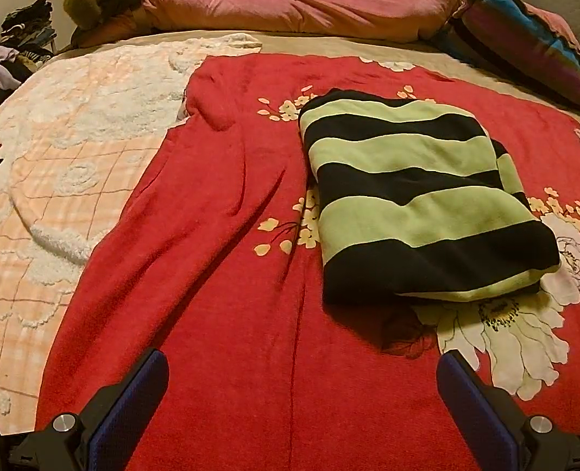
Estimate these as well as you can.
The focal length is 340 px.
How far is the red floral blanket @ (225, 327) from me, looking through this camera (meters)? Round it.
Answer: ~0.21 m
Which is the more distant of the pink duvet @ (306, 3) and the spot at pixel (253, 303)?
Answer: the pink duvet @ (306, 3)
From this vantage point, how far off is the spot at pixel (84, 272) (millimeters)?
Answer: ~222 mm
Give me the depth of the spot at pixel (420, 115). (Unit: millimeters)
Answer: ~322 mm
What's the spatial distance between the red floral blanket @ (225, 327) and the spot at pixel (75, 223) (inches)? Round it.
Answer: ~8 in
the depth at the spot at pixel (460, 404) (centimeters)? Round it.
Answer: ~9 cm
